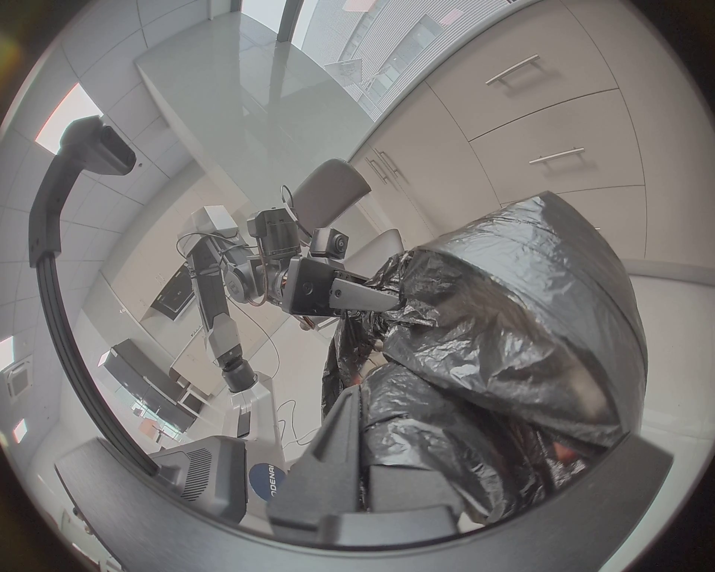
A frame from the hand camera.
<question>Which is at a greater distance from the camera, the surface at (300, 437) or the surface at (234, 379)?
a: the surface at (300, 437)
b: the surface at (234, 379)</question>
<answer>a</answer>
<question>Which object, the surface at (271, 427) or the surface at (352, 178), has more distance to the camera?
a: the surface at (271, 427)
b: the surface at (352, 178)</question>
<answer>b</answer>
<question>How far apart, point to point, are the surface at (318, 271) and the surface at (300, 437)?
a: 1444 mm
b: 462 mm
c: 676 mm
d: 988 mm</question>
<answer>d</answer>
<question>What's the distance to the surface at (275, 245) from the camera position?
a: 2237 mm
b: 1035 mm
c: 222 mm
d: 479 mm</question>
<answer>c</answer>
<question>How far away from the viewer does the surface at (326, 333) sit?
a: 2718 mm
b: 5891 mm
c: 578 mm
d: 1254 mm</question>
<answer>c</answer>
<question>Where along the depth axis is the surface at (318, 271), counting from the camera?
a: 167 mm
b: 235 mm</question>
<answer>a</answer>
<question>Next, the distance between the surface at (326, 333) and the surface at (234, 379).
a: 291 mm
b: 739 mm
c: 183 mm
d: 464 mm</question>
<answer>a</answer>
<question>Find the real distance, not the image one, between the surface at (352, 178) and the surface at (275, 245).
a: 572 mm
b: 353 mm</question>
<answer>a</answer>
